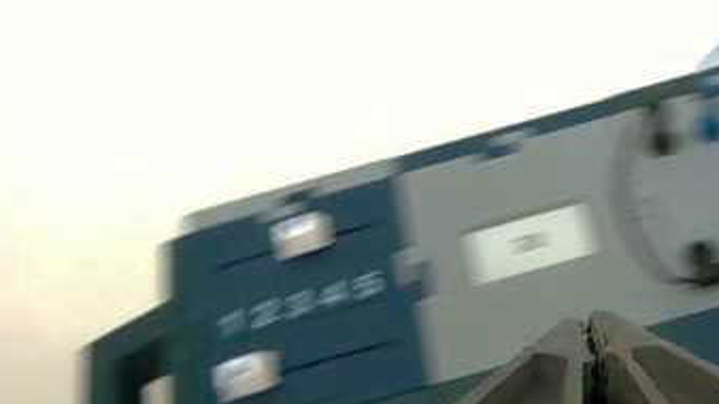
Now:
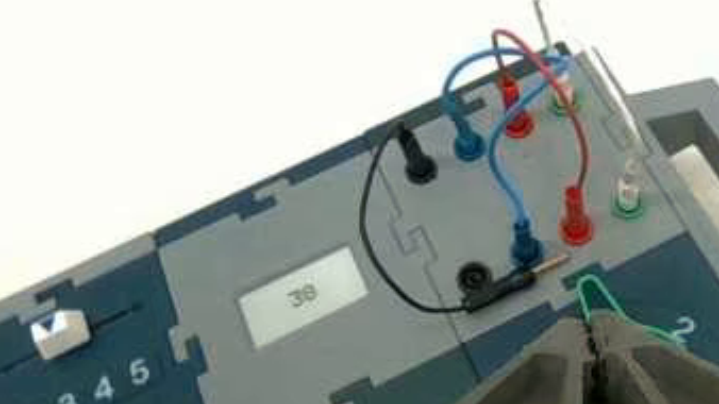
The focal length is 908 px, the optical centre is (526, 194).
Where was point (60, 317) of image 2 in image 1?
[309, 220]
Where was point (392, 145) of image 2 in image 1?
[640, 113]
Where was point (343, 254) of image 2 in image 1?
[576, 209]
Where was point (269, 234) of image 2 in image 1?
[506, 179]
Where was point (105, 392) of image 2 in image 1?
[334, 298]
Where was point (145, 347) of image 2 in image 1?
[378, 263]
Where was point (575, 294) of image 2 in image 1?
out of view
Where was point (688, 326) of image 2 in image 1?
out of view
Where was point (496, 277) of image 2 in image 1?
out of view
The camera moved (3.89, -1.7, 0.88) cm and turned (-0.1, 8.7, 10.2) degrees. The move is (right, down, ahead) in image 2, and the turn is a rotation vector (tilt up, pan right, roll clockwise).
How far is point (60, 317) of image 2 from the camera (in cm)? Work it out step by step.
In image 1: (309, 220)
Lens distortion: small
With the camera's turn undone = (309, 220) rotated by (0.1, -8.7, -10.2) degrees = (166, 272)
Disparity in x = 166 − 60 = 106 px
Pixels from centre = 166 − 526 = -360 px
Depth = (focal length × move right − pixels from centre × move ahead) ÷ disparity = (908 × 3.89 − (-360) × 0.88) ÷ 106 = (3532.12 − (-316.8)) ÷ 106 = 3848.92 ÷ 106 = 36.3 cm
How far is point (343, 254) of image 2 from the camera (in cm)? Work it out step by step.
In image 1: (576, 209)
Lens distortion: small
With the camera's turn undone = (576, 209) rotated by (0.1, -8.7, -10.2) degrees = (440, 211)
Disparity in x = 440 − 343 = 97 px
Pixels from centre = 440 − 526 = -86 px
Depth = (focal length × move right − pixels from centre × move ahead) ÷ disparity = (908 × 3.89 − (-86) × 0.88) ÷ 97 = (3532.12 − (-75.68)) ÷ 97 = 3607.8 ÷ 97 = 37.2 cm
